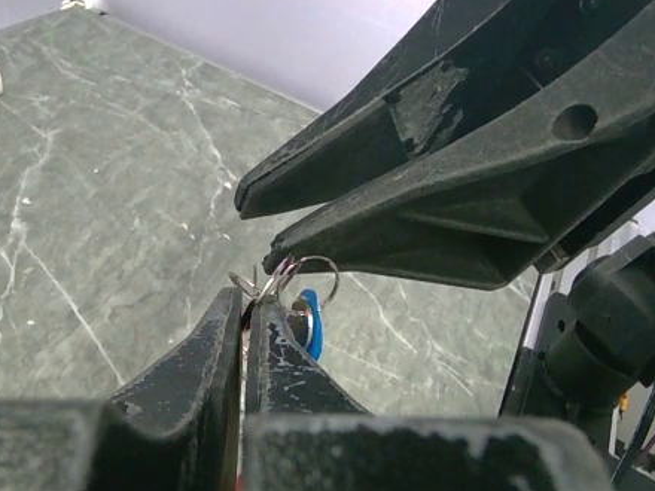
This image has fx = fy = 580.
Comparing how far the spot at 107,158 and the spot at 639,179 are from the camera, the farther is the spot at 107,158.
Between the spot at 328,158 and the spot at 445,34, the distance is 4.3 centimetres.
The range from the camera to the spot at 328,158 is 16.0 centimetres.
Of the spot at 602,228 and the spot at 200,100, nearest the camera position is the spot at 602,228.
In this image, the depth of the spot at 209,69 is roughly 75.2 centimetres.
The spot at 445,34 sits 15.0 centimetres from the camera.
